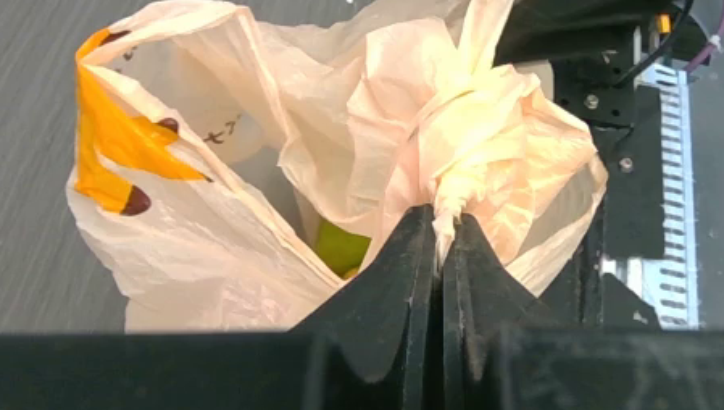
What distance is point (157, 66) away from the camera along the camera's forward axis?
0.658 ft

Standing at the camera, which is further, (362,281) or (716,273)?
(716,273)

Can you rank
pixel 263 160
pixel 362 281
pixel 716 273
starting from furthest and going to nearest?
pixel 716 273 → pixel 263 160 → pixel 362 281

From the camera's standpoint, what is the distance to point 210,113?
0.681 feet

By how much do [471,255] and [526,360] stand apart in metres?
0.078

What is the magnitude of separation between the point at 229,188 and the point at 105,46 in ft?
0.167

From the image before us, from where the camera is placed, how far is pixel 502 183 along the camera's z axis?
0.159 metres

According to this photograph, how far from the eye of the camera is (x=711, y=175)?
0.492 metres

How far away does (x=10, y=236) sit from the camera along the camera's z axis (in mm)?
453

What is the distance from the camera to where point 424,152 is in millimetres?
151

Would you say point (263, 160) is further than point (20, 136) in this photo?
No

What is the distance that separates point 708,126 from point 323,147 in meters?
0.425

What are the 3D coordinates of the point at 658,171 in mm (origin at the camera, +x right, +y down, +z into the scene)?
(219, -23, 491)

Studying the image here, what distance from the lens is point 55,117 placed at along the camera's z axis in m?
0.490

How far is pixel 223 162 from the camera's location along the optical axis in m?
0.206

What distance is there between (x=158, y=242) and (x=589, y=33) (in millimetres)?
139

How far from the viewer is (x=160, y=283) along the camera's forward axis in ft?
0.612

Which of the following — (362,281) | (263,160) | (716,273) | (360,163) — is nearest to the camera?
(362,281)

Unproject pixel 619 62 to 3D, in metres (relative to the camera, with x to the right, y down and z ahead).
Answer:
(0.201, -0.110, 0.516)

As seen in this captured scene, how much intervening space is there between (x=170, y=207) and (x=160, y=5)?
0.193 feet

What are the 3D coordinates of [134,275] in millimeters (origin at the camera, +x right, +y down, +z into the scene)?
(-57, 17, 188)

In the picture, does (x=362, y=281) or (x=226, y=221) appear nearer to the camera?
(x=362, y=281)

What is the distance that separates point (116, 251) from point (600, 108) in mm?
404
